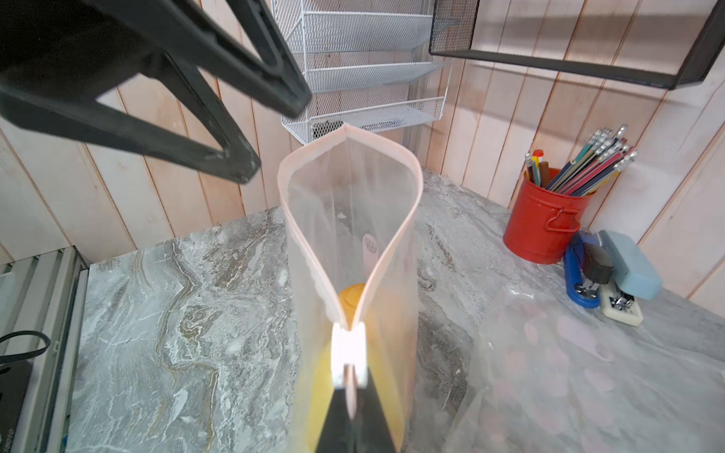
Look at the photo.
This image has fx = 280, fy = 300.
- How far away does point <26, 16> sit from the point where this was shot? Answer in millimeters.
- 70 millimeters from the camera.
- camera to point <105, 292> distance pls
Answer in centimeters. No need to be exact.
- Depth: 39 centimeters.
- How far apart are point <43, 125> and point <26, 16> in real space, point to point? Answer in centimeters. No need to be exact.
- Roughly 3 centimeters in a straight line.
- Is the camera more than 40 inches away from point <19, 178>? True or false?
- False.
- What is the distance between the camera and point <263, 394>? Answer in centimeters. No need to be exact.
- 29 centimeters, roughly.
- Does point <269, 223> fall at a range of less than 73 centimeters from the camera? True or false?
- True.
